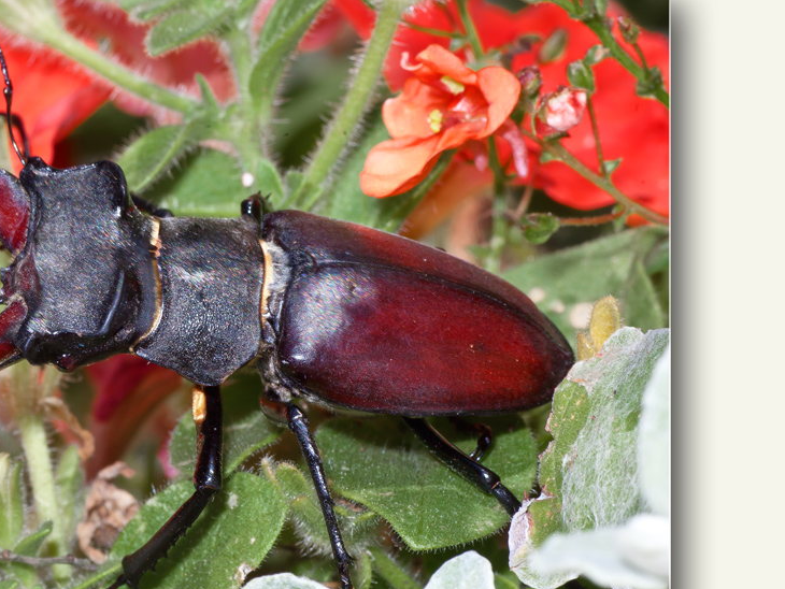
From where this photo was taken, how far away is the stag beetle? A rough figure will do.

149 mm

how far is it the green leaf near (589,454) to the stag beetle near (210,318)
A rough figure will do.

36 mm

Estimate, in the real 3D scene, the distance from the point at (291,331) to the point at (355,447). A rough figure will do.

12 mm

Report the depth value at the point at (319,241). A rough figure will do.

152 mm

distance from camera to the green leaf near (589,454)? A rough figure will do.

132 mm

